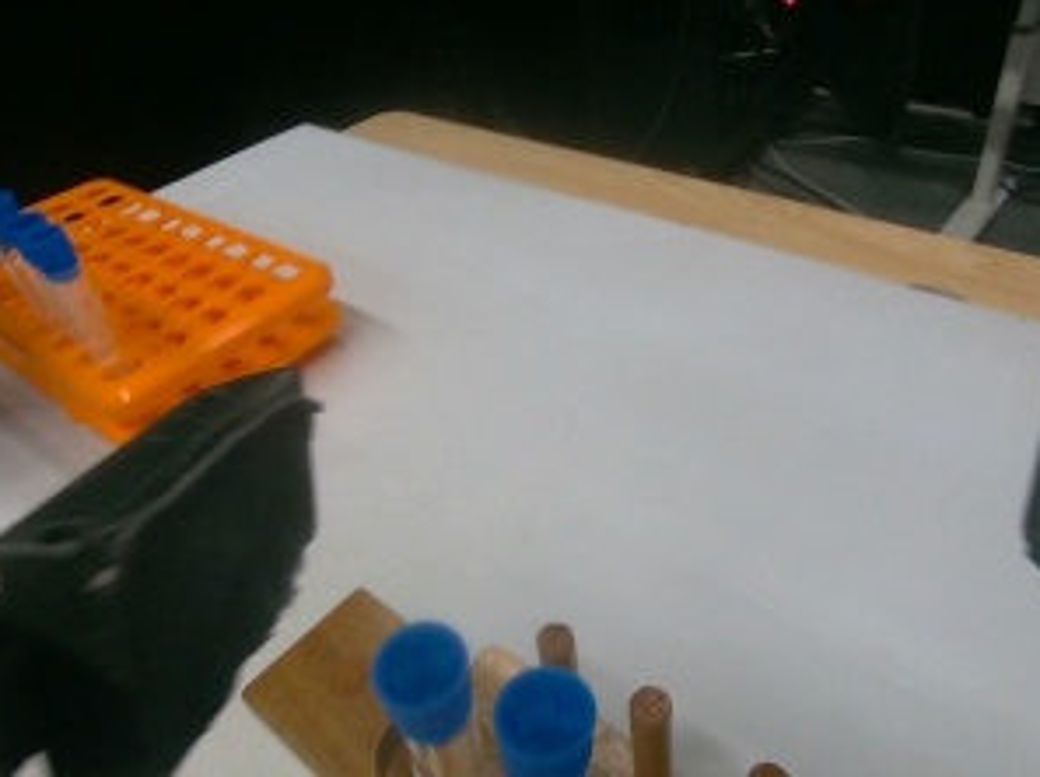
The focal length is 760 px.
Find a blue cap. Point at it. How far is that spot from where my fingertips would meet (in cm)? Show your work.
Where the fingertips would meet: at (651, 400), depth ~ 11.2 cm
Blue cap: at (548, 705), depth ~ 12.2 cm
Forward = object depth - fingertip depth = 12.2 - 11.2 = 1.0 cm
Right of the fingertips ~ -1.6 cm
Down from the fingertips ~ 5.0 cm
Straight-line distance = sqrt(forward**2 + right**2 + down**2) = sqrt(1.0**2 + (-1.6)**2 + 5.0**2) = 5.3 cm
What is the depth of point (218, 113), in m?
1.282
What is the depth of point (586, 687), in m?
0.124
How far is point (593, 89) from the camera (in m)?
1.615
